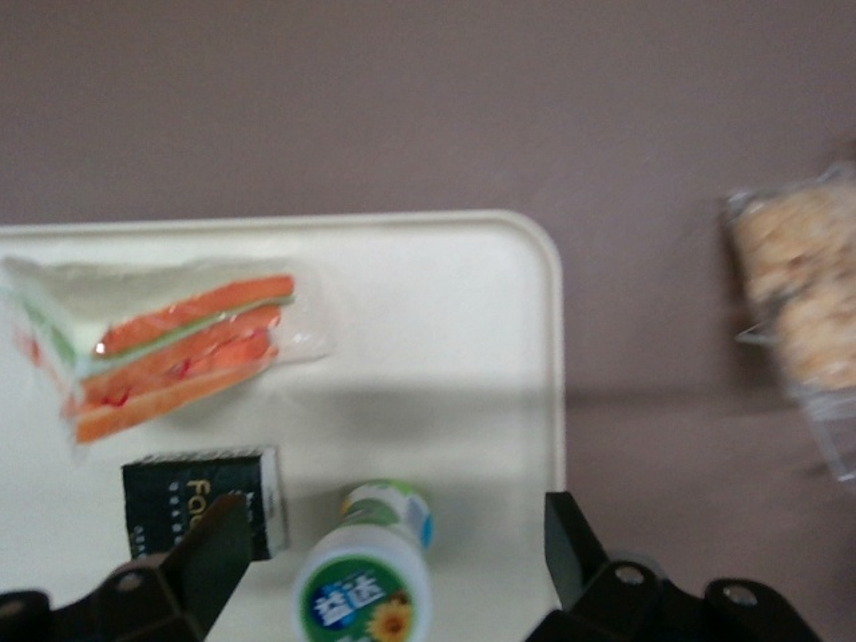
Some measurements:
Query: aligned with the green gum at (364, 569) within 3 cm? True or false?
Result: false
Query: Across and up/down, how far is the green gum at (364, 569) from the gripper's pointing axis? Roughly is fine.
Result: 2 cm to the left, 5 cm down
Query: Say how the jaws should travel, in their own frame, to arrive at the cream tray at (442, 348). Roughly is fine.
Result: 1 cm to the right, 2 cm up, 13 cm forward
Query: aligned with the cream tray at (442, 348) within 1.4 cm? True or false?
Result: false
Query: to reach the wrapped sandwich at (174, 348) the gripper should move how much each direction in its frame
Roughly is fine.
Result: 10 cm to the left, 4 cm up, 6 cm forward
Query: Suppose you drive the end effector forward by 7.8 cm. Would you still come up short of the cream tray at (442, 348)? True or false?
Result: true
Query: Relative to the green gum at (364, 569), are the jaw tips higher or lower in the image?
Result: higher
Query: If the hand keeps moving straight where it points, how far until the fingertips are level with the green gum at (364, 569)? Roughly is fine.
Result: 4 cm
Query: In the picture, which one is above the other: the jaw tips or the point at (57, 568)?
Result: the jaw tips
